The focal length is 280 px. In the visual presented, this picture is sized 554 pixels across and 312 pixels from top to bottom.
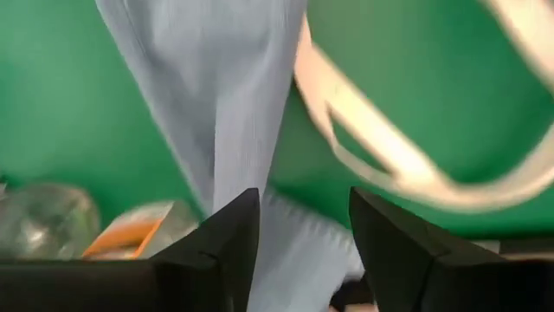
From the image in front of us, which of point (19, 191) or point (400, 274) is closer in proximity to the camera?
point (400, 274)

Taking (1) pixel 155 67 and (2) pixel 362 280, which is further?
(2) pixel 362 280

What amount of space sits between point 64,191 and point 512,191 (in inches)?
15.91

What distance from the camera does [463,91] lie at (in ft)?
0.713

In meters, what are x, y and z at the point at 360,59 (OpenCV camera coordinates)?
(0.064, -0.073, 0.207)

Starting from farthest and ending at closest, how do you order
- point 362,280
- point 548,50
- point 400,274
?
1. point 362,280
2. point 548,50
3. point 400,274

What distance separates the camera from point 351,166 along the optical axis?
0.796ft

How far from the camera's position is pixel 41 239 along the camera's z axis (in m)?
0.223

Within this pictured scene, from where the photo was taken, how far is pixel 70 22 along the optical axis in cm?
19.7

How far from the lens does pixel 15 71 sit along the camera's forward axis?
0.211 meters

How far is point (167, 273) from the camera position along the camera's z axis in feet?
0.121

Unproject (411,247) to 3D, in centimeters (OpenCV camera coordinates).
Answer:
(3.2, 2.1, 6.5)

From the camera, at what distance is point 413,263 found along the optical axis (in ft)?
0.215

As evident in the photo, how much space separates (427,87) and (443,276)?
198 millimetres

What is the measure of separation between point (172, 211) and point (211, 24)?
152mm

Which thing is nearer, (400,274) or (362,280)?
(400,274)

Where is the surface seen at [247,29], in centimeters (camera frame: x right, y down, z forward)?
(-1.9, -8.8, 19.2)

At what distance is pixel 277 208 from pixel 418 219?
19.1cm

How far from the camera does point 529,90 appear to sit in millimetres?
217

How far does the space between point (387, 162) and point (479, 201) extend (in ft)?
0.328

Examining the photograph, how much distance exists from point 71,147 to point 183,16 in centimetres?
14.8

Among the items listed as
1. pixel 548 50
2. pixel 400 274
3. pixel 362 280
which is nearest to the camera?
pixel 400 274

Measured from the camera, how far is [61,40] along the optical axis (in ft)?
0.664
